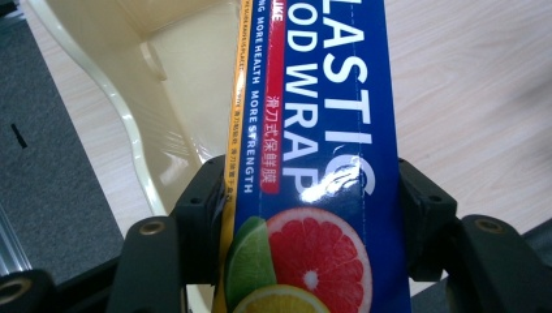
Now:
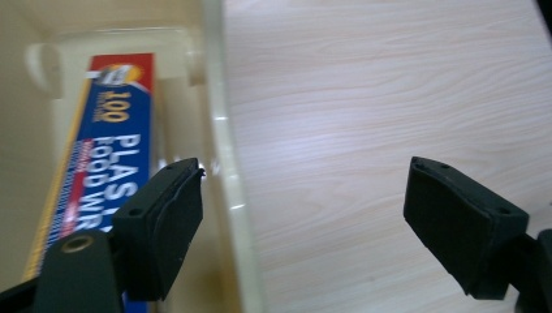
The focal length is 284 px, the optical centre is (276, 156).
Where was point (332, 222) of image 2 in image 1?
hidden
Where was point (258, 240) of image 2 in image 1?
hidden
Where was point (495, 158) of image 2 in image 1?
[521, 33]
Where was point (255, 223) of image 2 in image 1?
hidden
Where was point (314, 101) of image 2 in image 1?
hidden
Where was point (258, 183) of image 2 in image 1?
hidden
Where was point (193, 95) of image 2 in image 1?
hidden
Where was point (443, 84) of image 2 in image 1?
out of view
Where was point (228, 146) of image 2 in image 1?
hidden
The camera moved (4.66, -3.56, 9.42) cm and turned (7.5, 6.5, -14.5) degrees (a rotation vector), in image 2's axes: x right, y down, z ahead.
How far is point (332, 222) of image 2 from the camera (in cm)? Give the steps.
Same point in image 1: hidden, so can't triangulate
Estimated depth ≈ 30.7 cm
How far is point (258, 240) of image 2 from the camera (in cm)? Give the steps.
Same point in image 1: hidden, so can't triangulate
Estimated depth ≈ 28.9 cm
